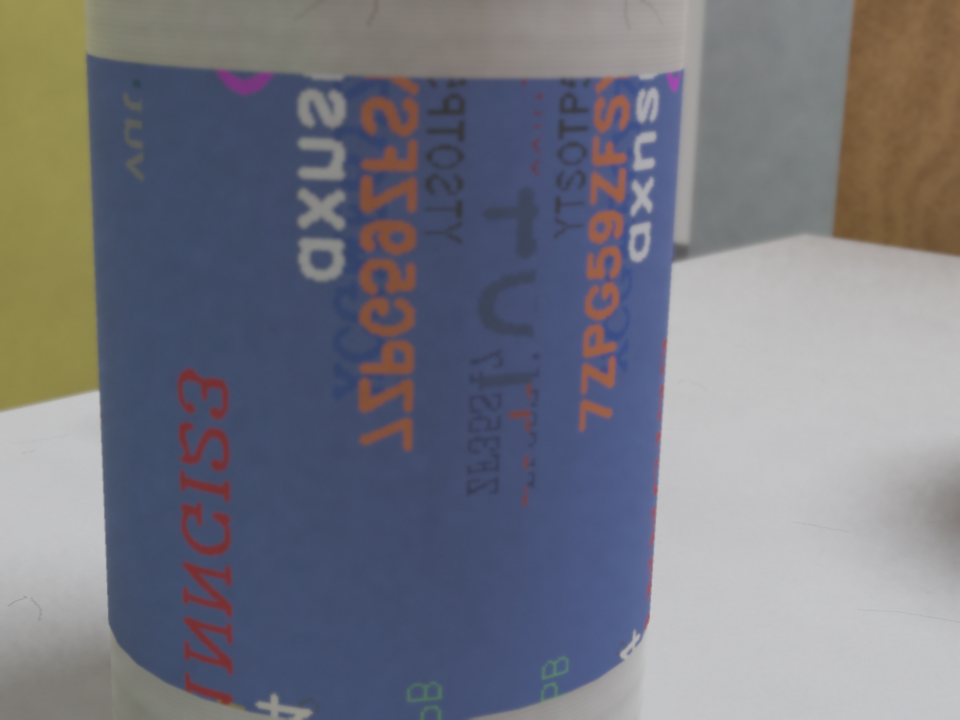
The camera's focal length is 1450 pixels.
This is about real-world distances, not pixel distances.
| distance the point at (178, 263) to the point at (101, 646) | 2.9 in |
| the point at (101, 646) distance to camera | 7.3 in |
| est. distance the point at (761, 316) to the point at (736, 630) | 7.7 in |
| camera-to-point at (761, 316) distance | 15.0 in |
